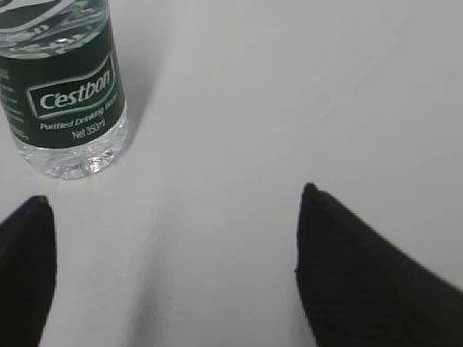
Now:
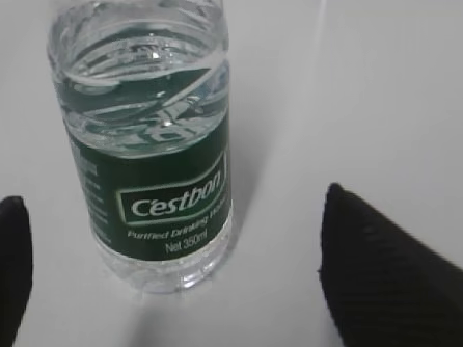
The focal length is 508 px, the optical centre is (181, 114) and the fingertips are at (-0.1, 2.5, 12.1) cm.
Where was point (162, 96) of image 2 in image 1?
[52, 8]
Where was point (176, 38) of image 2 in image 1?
out of view
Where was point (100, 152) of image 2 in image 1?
[8, 57]
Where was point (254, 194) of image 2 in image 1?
[149, 101]
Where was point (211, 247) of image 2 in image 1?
[110, 135]
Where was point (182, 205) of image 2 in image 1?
[80, 97]
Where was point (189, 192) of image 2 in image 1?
[85, 86]
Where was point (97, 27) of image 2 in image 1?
out of view
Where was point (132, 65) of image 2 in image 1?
out of view
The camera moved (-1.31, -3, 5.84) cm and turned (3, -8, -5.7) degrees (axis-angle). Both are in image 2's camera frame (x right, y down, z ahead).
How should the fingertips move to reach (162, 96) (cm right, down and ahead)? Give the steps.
In image 1: (52, 8)
Lens distortion: small
Corrected for the turn = (52, 8) rotated by (-3, 8, 5.7) degrees = (136, 29)
Shift in y = 29 − 96 = -67 px
Pixels from centre = 29 − 114 = -85 px
Depth = (focal length × move down − pixels from centre × move ahead) / shift = (508 × (-3) − (-85) × 5.84) / (-67) = (-1524 − (-496.4)) / (-67) = -1027.6 / (-67) = 15.3 cm
Right of the camera = (x − centre x) × depth / focal length = (162 − 181) × 15.3 / 508 = -0.6 cm
Down from the camera = (y − centre y) × depth / focal length = (96 − 114) × 15.3 / 508 = -0.5 cm
Offset = (right, down, depth) − fingertips = (-0.6, -0.5, 15.3) − (-0.1, 2.5, 12.1) = (-0.5, -3.0, 3.2) cm
Between the fingers? no
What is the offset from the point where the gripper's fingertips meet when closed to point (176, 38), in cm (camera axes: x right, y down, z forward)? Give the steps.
In image 1: out of view, so can't triangulate
Estimated depth ≈ 15.6 cm
Right of the camera = (x − centre x) × depth / focal length = (176 − 181) × 15.6 / 508 = -0.2 cm
Down from the camera = (y − centre y) × depth / focal length = (38 − 114) × 15.6 / 508 = -2.3 cm
Offset = (right, down, depth) − fingertips = (-0.2, -2.3, 15.6) − (-0.1, 2.5, 12.1) = (-0.1, -4.8, 3.5) cm
Between the fingers? no
